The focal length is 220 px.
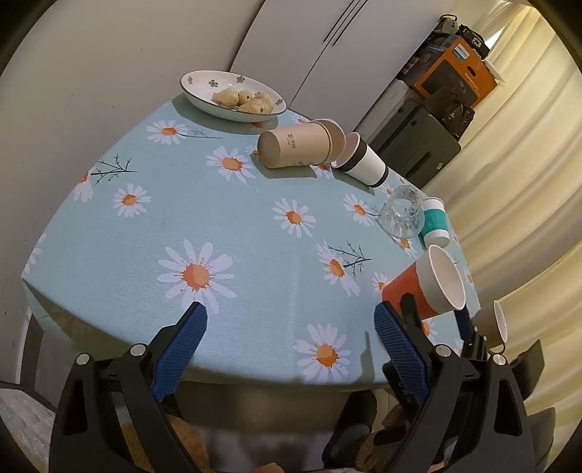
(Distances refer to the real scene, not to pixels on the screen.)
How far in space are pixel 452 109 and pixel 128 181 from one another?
1.414 meters

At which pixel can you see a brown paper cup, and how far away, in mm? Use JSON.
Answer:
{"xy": [298, 147], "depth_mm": 273}

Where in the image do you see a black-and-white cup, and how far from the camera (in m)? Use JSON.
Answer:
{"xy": [364, 164], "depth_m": 0.349}

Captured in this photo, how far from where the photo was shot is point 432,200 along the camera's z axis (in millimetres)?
396

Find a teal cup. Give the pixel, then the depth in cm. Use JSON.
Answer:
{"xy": [435, 226], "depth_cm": 37.5}

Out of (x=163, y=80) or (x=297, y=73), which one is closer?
(x=163, y=80)

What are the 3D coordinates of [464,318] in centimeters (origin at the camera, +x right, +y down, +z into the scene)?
(19.9, 8.7, 19.0)

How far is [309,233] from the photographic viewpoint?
263 mm

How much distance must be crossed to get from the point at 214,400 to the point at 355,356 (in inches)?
17.40

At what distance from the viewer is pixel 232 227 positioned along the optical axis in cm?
21.6

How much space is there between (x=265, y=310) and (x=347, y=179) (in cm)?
28.9

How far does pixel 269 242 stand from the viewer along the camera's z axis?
0.228 meters

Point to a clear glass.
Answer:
(402, 215)

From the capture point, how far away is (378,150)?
4.155 feet

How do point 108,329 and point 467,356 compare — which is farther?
point 467,356

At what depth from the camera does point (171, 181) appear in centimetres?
20.9

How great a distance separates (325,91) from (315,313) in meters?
1.584

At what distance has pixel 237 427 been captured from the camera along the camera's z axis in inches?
16.17

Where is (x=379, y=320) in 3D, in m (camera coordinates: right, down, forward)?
(0.047, 0.041, 0.107)

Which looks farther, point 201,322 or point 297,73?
point 297,73

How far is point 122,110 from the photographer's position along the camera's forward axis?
0.448 metres
